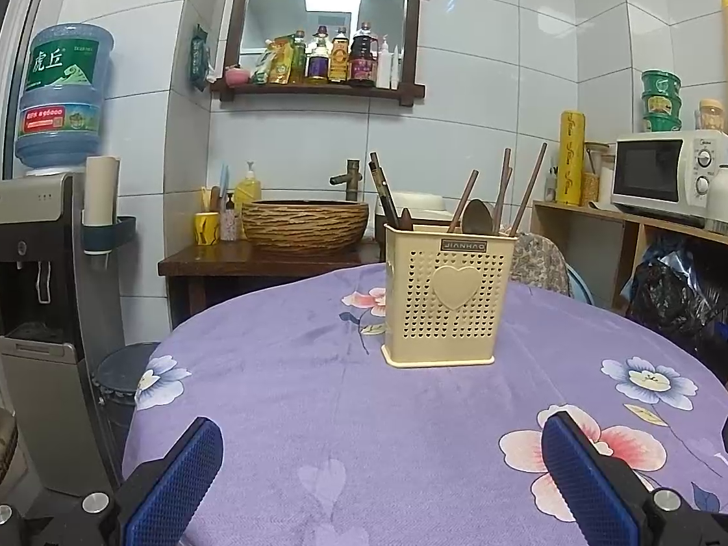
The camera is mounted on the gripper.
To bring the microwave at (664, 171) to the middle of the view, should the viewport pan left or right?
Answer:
Right
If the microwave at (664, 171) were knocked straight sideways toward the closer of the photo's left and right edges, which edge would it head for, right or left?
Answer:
Right
